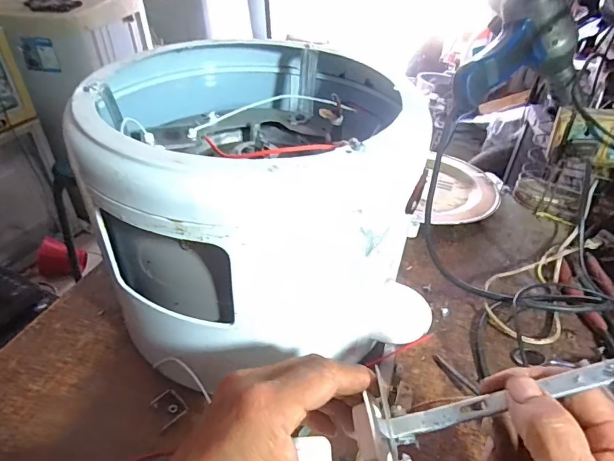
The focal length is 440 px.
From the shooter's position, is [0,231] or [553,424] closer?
[553,424]

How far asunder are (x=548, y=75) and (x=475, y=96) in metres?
0.131

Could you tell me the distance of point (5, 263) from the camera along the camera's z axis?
56.91 inches

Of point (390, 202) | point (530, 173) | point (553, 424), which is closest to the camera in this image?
point (553, 424)

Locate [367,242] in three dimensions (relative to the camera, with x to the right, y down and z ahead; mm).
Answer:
(38, 8, 284)

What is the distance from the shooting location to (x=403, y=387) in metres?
0.314

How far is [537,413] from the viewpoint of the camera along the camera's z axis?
20.4 centimetres

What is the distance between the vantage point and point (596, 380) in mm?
219

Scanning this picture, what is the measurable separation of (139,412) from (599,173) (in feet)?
1.839

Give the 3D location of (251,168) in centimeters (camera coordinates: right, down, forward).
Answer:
(-2.9, -3.2, 23.5)

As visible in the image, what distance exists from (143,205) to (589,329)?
0.415m

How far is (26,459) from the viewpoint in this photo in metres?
0.304

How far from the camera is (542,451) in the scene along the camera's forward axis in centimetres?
19.6

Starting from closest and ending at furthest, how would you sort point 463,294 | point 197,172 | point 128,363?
point 197,172, point 128,363, point 463,294

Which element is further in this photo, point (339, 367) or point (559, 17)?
point (559, 17)

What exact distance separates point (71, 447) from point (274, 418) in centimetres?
19.9

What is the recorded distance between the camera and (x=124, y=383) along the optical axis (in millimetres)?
347

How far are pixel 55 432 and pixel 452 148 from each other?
1.827m

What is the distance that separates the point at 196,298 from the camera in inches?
12.10

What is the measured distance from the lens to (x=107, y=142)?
0.827 ft

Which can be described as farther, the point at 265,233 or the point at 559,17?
the point at 559,17

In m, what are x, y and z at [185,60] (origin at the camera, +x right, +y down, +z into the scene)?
(-0.106, -0.146, 0.397)

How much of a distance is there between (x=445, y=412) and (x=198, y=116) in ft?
1.073
